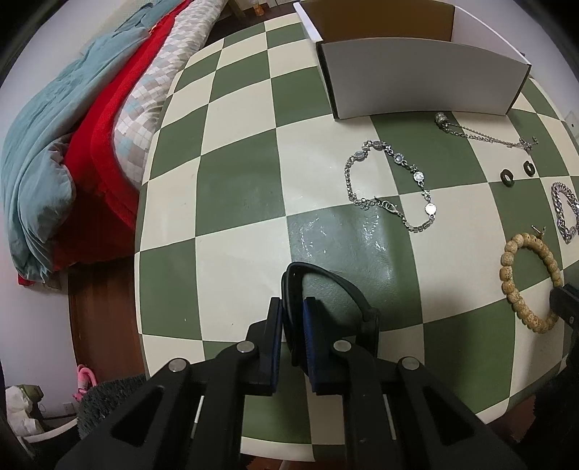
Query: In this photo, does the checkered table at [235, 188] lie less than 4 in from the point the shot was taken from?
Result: no
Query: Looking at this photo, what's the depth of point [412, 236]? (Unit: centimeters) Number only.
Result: 12
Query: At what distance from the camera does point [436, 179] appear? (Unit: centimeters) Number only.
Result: 12
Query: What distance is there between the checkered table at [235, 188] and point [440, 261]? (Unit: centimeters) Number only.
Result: 15
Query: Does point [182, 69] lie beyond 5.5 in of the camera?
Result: yes
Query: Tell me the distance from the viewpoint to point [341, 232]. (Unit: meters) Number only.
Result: 0.13
